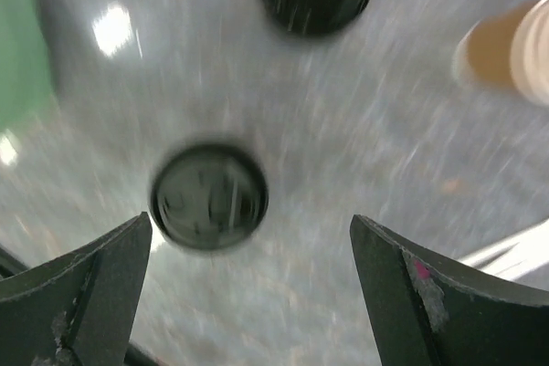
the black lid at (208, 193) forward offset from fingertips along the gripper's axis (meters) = 0.072
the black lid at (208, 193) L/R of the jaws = left
